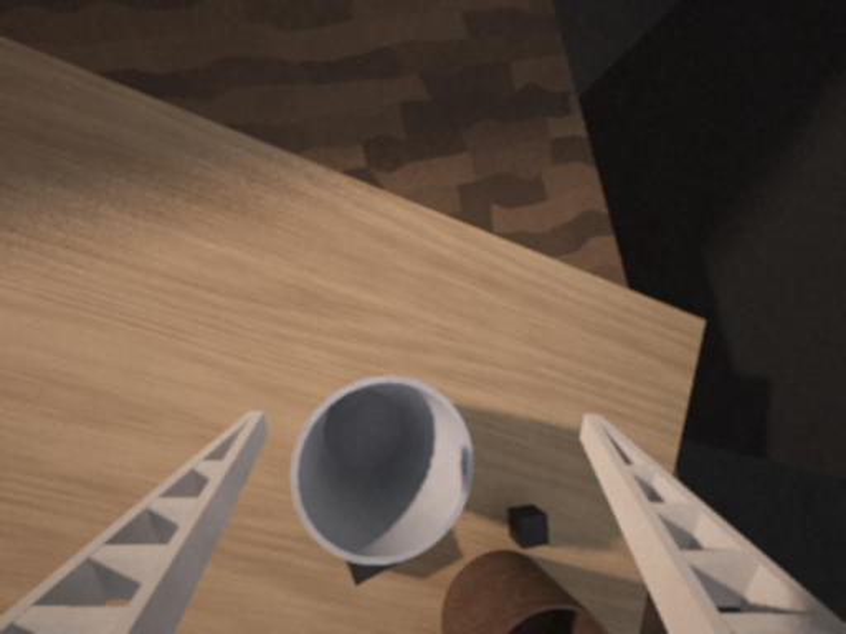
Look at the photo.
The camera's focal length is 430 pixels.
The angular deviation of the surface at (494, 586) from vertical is 1°.
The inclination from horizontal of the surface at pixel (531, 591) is 89°.
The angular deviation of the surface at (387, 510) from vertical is 7°.
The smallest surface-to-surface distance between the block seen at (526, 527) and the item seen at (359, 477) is 0.087 m.
